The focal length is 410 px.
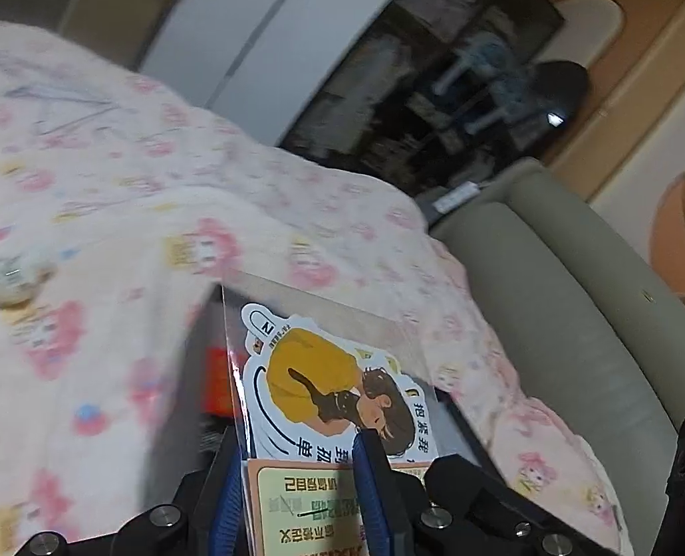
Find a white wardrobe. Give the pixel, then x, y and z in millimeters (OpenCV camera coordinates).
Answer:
[274,2], at (-241, -1187, 1447)

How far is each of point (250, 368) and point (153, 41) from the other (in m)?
1.91

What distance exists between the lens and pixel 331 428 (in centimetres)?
12.3

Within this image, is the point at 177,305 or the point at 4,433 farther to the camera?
the point at 177,305

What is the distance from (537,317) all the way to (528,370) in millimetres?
162

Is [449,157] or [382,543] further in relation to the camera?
[449,157]

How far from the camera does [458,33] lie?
1664mm

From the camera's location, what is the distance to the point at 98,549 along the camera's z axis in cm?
5.6

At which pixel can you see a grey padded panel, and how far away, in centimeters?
(553, 301), 109.5 centimeters

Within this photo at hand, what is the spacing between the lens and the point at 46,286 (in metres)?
0.34

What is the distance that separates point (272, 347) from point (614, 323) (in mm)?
1174

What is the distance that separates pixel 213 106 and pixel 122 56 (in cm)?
52.3

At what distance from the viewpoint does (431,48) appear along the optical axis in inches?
67.04

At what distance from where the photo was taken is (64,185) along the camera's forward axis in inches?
19.56

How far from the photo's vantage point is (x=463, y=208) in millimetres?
1447

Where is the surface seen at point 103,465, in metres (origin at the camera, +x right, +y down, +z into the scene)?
(-0.171, 0.131, 0.236)

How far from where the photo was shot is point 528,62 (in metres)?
1.74

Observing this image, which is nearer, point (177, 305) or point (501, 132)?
point (177, 305)

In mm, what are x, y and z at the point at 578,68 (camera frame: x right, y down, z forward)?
(1062, -971, 1444)
